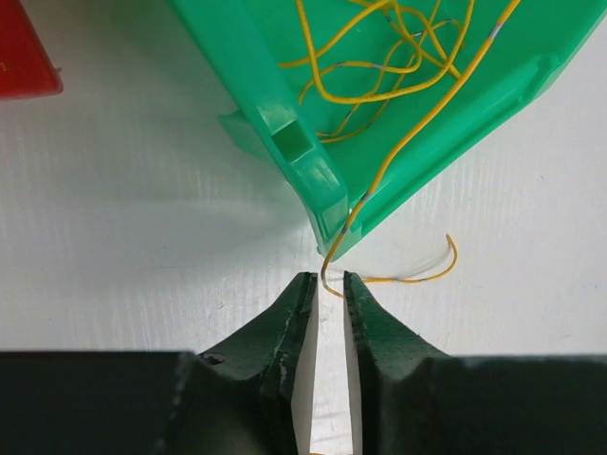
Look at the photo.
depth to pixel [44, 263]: 16 centimeters.
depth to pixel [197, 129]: 17 centimeters.
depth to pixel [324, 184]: 12 centimeters.
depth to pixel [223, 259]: 18 centimeters.
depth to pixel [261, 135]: 11 centimeters.
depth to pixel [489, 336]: 24 centimeters.
